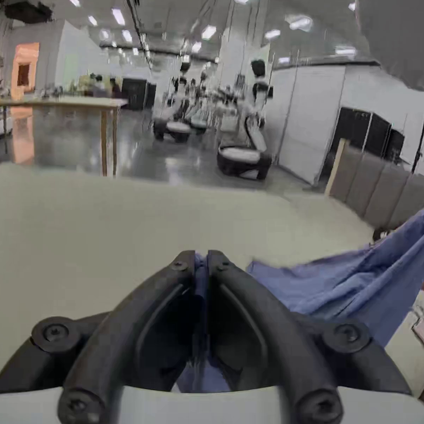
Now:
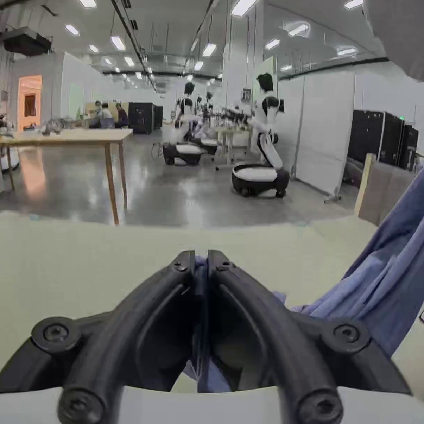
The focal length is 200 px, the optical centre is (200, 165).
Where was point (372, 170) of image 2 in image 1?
[344, 152]
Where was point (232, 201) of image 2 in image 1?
[215, 179]
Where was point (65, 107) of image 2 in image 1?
[60, 78]
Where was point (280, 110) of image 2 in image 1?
[269, 96]
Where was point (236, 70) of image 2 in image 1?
[233, 55]
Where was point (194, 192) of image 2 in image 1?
[180, 167]
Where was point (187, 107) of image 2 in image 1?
[180, 85]
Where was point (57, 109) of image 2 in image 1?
[52, 79]
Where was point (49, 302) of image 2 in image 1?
[50, 228]
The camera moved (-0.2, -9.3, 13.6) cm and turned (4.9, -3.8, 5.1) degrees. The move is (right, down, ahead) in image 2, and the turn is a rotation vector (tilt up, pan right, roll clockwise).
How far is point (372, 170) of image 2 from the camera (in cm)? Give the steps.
Match in image 1: (344, 152)
Lens distortion: too large to triangulate
Depth by eye: about 85.1 cm
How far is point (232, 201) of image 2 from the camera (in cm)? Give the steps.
Match in image 1: (215, 179)
Lens distortion: small
Without the rotation = (215, 179) rotated by (-4.9, 3.8, -5.1) degrees = (231, 194)
Parallax in y = 194 - 201 = -7 px, too small to triangulate
Depth by eye: about 227.5 cm
